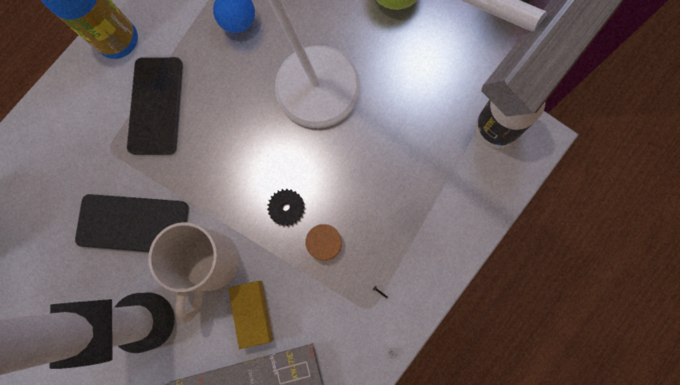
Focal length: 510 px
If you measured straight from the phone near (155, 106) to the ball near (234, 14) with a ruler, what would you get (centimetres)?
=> 16.7 cm
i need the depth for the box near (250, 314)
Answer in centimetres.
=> 62.9 cm
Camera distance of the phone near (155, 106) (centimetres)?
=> 70.3 cm
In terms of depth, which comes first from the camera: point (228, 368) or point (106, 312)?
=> point (106, 312)
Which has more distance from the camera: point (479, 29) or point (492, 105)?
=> point (479, 29)
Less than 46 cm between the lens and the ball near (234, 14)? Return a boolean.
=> false
